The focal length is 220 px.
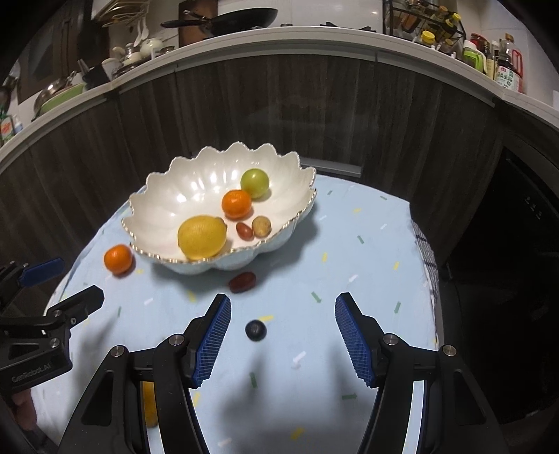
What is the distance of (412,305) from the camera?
0.206 m

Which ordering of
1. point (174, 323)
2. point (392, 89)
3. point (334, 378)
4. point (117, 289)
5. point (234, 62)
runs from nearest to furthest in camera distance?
point (334, 378)
point (174, 323)
point (117, 289)
point (392, 89)
point (234, 62)

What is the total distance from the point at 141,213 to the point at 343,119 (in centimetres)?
50.7

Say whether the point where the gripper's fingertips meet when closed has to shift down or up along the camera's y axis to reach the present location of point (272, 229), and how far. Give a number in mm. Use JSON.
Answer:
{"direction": "up", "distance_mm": 53}

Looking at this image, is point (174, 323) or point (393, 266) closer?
point (174, 323)

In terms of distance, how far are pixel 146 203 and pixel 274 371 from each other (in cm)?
30.4

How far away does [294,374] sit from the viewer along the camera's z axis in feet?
0.565

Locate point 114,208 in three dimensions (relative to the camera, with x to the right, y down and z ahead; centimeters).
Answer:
(-76.3, -14.7, 75.1)

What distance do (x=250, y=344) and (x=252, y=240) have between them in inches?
5.49

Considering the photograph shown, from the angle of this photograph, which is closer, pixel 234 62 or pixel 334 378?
pixel 334 378

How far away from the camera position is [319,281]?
24.6 centimetres

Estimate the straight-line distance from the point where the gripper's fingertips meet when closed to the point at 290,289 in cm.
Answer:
11.4

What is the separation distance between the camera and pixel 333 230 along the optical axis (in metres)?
0.307

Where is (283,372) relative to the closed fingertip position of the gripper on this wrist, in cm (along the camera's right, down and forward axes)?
(0.0, 8.6, 4.5)

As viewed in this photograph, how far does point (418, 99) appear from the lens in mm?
366

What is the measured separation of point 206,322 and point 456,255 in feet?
2.549

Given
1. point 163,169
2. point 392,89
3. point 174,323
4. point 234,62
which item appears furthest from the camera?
point 163,169

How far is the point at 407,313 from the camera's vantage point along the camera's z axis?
201 millimetres

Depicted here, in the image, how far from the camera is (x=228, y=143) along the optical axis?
625 millimetres

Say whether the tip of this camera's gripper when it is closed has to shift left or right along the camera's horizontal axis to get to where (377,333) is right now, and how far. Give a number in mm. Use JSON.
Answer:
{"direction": "right", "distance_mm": 39}

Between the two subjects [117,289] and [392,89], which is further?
[392,89]

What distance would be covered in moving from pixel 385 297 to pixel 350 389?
112 mm

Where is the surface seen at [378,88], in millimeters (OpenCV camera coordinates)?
(233, -370, 390)

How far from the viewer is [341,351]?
185mm

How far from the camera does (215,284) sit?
0.246 meters

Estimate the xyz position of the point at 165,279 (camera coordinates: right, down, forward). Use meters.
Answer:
(-0.152, 0.050, 0.249)

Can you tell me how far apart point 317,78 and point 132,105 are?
0.709 metres
